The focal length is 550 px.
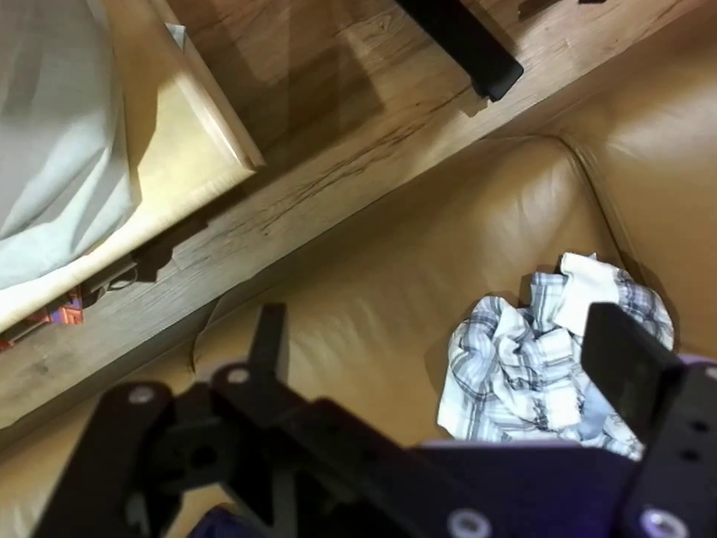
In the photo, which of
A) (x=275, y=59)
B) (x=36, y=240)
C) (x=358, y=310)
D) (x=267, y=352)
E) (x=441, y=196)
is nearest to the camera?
(x=267, y=352)

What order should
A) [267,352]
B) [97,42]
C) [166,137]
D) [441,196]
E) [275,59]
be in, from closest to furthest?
[267,352]
[97,42]
[166,137]
[441,196]
[275,59]

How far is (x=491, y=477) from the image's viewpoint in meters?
0.090

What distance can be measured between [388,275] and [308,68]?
57.4cm

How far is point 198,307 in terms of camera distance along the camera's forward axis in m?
1.169

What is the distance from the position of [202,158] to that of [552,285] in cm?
46.2

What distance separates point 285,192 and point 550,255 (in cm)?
59.6

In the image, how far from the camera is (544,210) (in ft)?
2.375

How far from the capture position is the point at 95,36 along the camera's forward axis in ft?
1.831

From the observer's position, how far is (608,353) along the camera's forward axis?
0.150 meters

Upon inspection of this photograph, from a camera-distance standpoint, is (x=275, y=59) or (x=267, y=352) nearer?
(x=267, y=352)

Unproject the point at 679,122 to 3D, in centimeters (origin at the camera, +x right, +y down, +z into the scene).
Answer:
(41.1, -18.8, 72.2)

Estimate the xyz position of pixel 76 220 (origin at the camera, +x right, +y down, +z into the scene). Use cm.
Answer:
(-31.9, -5.5, 60.7)

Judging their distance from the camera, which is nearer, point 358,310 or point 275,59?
point 358,310

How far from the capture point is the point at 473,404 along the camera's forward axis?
0.699 meters

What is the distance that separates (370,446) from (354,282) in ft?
2.102

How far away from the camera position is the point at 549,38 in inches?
44.48

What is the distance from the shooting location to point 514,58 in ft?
3.456

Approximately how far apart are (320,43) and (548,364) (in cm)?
76.4

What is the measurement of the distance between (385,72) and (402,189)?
0.816 feet

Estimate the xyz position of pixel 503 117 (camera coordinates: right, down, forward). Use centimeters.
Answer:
(30.2, -31.6, 115.9)

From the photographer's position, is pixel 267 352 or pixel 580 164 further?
pixel 580 164

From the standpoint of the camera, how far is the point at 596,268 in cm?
71.5
